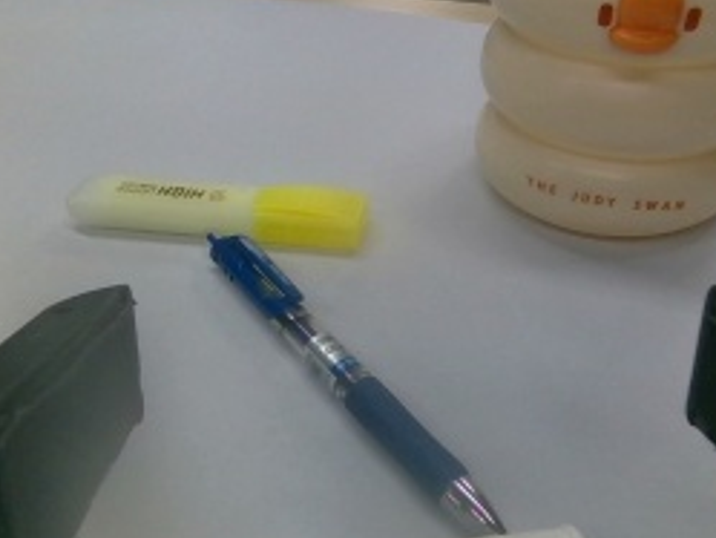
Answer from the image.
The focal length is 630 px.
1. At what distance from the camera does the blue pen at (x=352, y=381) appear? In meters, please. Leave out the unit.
0.173
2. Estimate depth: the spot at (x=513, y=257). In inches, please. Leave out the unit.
8.9
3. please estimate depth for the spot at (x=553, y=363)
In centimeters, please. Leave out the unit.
18.6
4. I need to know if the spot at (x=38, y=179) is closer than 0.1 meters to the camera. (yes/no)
No.
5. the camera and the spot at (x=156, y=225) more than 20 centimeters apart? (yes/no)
Yes.
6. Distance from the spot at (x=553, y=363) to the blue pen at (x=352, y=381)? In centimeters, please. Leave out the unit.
6.1
